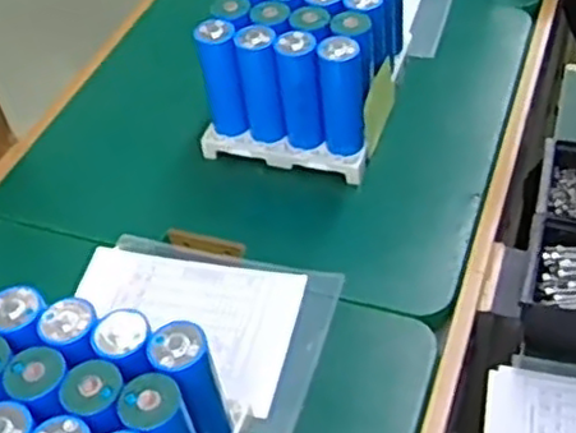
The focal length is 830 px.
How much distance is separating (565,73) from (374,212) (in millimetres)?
357

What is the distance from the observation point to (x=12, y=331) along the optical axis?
589 millimetres

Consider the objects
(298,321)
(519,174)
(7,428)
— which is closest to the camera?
(7,428)

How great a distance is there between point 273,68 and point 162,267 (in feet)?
0.727

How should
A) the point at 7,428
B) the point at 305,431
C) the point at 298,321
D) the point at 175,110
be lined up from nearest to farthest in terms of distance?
the point at 7,428, the point at 305,431, the point at 298,321, the point at 175,110

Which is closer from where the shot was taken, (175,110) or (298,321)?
(298,321)

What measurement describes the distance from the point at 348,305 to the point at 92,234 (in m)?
0.276

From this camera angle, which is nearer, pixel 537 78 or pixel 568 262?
pixel 568 262

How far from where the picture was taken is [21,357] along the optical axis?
572 mm

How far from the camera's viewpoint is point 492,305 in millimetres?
743

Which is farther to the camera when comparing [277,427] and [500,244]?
[500,244]

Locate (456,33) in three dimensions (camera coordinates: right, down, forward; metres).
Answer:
(0.219, -0.238, 1.057)

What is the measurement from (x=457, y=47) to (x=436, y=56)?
5.2 centimetres

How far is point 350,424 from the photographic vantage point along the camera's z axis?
67.6 cm

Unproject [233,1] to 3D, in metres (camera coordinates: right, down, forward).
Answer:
(-0.057, -0.222, 0.853)

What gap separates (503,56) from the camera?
101.5 cm

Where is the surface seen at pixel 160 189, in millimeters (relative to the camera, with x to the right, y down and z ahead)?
(-133, -28, 875)

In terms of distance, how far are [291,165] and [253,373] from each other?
24.3 centimetres

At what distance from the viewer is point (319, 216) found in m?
0.835

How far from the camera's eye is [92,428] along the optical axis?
0.537 meters

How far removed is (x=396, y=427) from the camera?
2.200ft

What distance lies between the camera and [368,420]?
67.8 centimetres

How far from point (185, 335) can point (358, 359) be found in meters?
0.201
